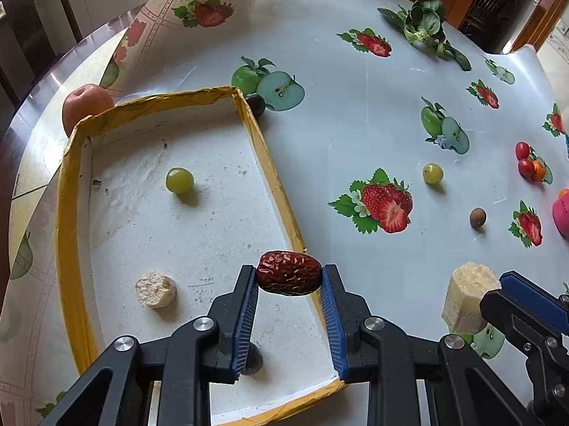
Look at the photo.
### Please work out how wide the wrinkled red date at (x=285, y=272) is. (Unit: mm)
19 millimeters

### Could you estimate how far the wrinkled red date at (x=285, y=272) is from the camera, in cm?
11.3 centimeters

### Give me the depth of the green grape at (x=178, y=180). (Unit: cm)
22.6 centimeters

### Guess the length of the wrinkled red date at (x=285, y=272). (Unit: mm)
28 millimeters

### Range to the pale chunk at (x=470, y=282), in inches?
4.9 inches

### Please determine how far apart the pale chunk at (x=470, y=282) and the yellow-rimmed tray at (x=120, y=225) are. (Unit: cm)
27.8 centimeters

